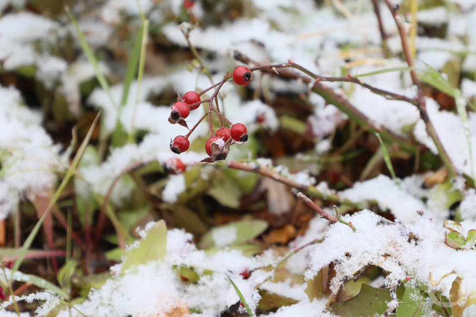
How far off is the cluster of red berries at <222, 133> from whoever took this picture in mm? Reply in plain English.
The camera is 244 mm from the cluster of red berries at <222, 133>.
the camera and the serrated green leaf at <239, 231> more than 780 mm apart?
no
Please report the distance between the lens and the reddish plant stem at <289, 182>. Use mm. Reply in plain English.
The reddish plant stem at <289, 182> sits about 303 mm away.
